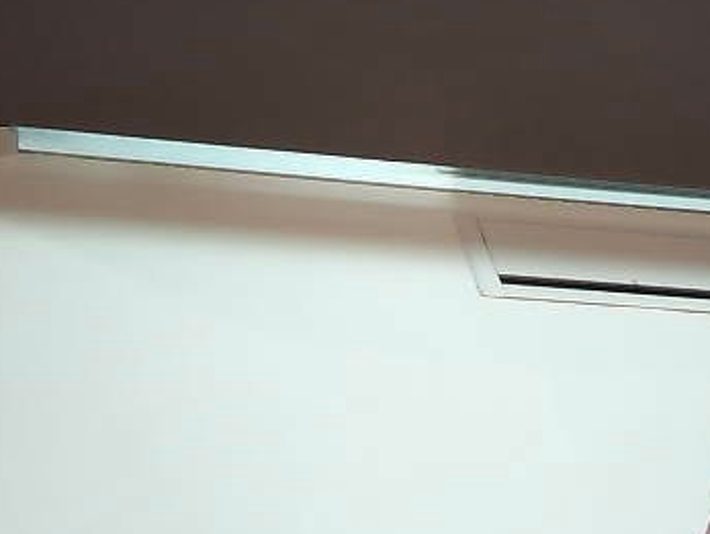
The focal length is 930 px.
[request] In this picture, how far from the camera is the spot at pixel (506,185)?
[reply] about 26.5 in
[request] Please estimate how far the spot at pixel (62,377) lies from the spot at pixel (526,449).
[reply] about 8.2 in
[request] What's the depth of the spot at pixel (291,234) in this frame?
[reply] about 22.6 in
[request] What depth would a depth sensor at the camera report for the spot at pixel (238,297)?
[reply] about 19.6 in
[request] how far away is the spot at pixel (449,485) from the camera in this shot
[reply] about 14.8 in
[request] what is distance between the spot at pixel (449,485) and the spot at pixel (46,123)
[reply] about 15.6 in
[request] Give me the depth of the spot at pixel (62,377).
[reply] about 16.5 in
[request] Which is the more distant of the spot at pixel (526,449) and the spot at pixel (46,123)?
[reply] the spot at pixel (46,123)
